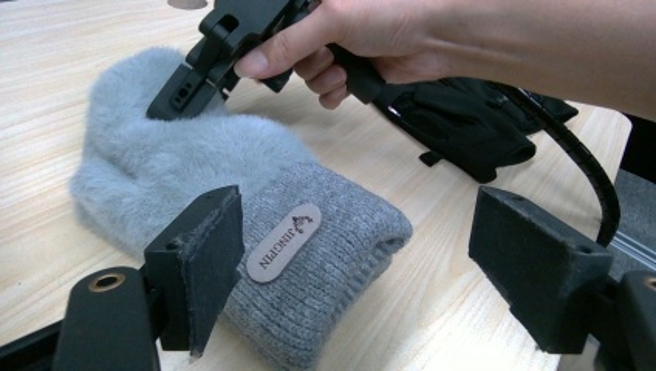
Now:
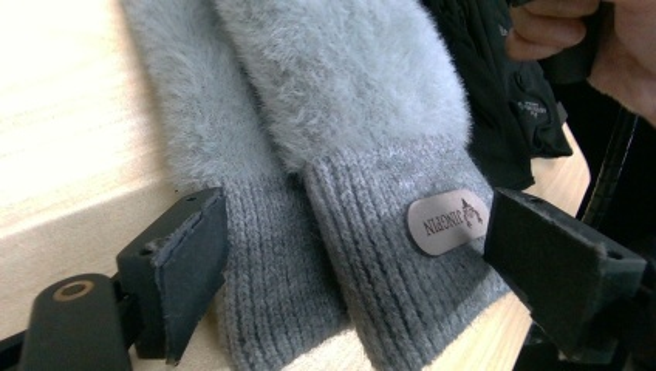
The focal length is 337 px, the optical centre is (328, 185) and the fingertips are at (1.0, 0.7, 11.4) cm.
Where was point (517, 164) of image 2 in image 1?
[510, 140]
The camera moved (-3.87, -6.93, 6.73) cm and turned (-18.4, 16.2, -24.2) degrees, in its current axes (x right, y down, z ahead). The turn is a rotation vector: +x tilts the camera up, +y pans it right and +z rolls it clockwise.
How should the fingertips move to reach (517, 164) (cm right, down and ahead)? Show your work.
In image 1: (510, 140)
Lens distortion: small
With the camera's turn undone = (510, 140) rotated by (18.4, -16.2, 24.2) degrees = (433, 94)
Shift in x = 433 − 517 = -84 px
Pixels from centre = 433 − 328 = 105 px
Depth = (focal length × move right − pixels from centre × move ahead) / shift = (337 × (-3.87) − 105 × 6.73) / (-84) = (-1304.19 − 706.65) / (-84) = -2010.84 / (-84) = 23.9 cm
Right of the camera = (x − centre x) × depth / focal length = (517 − 328) × 23.9 / 337 = 13.4 cm
Down from the camera = (y − centre y) × depth / focal length = (164 − 185) × 23.9 / 337 = -1.5 cm
Offset = (right, down, depth) − fingertips = (13.4, -1.5, 23.9) − (1.0, 0.7, 11.4) = (12.4, -2.2, 12.5) cm
Between the fingers? no
